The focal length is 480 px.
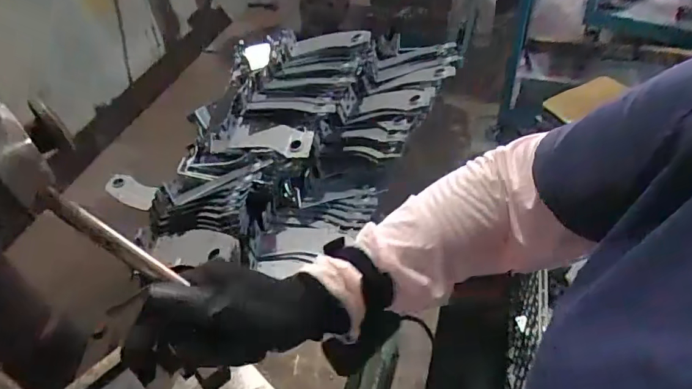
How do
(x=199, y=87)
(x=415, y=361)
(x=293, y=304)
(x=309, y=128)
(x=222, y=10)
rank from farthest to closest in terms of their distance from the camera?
(x=222, y=10) > (x=199, y=87) > (x=309, y=128) > (x=415, y=361) > (x=293, y=304)

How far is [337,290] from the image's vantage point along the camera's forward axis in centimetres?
35.4

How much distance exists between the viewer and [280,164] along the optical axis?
834 mm

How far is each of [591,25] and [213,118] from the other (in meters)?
1.963

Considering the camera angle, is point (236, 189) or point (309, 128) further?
point (309, 128)

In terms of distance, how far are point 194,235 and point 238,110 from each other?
0.857ft

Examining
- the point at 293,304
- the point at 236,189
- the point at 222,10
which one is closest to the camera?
the point at 293,304

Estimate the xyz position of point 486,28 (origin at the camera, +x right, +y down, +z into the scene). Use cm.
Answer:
(36.9, -43.5, 125.4)

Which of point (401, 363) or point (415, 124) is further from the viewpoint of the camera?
point (415, 124)

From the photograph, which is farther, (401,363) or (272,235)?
(272,235)

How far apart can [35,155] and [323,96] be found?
0.631 metres

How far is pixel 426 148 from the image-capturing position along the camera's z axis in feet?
3.586

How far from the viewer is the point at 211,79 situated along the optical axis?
1239mm

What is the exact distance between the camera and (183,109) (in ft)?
4.008

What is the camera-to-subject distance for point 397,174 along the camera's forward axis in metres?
1.081

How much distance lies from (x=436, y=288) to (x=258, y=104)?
0.597 meters

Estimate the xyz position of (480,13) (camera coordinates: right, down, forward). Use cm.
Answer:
(34.0, -45.9, 121.0)

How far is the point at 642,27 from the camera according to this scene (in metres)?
2.066

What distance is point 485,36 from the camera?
4.123ft

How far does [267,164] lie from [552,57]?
169.9cm

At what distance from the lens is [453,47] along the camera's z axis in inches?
38.98

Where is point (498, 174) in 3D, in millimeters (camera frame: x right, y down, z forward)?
(130, -17, 407)

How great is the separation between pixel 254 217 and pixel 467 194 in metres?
0.501
